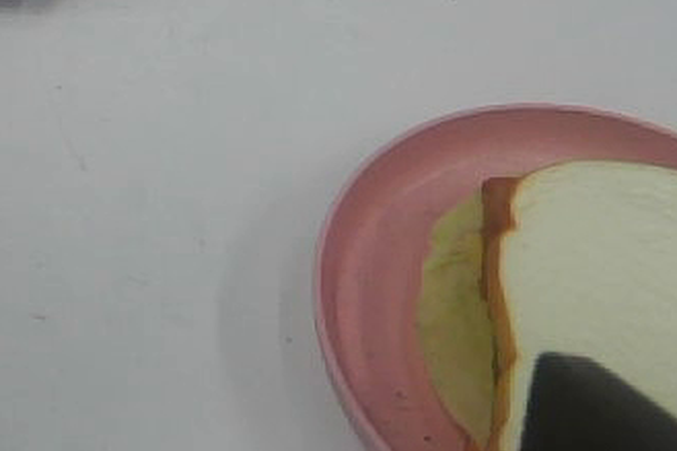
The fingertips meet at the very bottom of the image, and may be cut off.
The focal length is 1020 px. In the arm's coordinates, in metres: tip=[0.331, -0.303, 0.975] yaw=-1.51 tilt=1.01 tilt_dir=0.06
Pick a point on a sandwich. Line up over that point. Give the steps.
Sandwich: pixel (638, 287)
Spot straight below the gripper: below the picture
Error right in the picture: about 0.150 m
Error up in the picture: about 0.133 m
Picture right, in the arm's axes = (cos(yaw), sin(yaw)) = (cos(-1.51), sin(-1.51)) = (0.061, -0.998)
Picture up, in the arm's axes = (-sin(yaw), cos(yaw)) = (0.998, 0.061)
Move = error right * picture right + error up * picture up = 0.150 * (0.061, -0.998) + 0.133 * (0.998, 0.061) = (0.142, -0.142) m
New position = tip + move = (0.331, -0.303) + (0.142, -0.142) = (0.473, -0.445) m
Length of the move = sqrt(0.142^2 + (-0.142)^2) = 0.201 m
Lined up already (within 0.02 m)? 0.201 >= 0.02, so no
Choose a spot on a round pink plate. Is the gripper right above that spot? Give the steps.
Round pink plate: pixel (357, 260)
Spot straight below the gripper: below the picture
Error right in the picture: about 0.061 m
Error up in the picture: about 0.169 m
Picture right, in the arm's axes = (cos(yaw), sin(yaw)) = (cos(-1.51), sin(-1.51)) = (0.061, -0.998)
Picture up, in the arm's axes = (-sin(yaw), cos(yaw)) = (0.998, 0.061)
Move = error right * picture right + error up * picture up = 0.061 * (0.061, -0.998) + 0.169 * (0.998, 0.061) = (0.172, -0.051) m
New position = tip + move = (0.331, -0.303) + (0.172, -0.051) = (0.503, -0.354) m
Length of the move = sqrt(0.172^2 + (-0.051)^2) = 0.179 m
Lined up (within 0.02 m)? 0.179 >= 0.02, so no
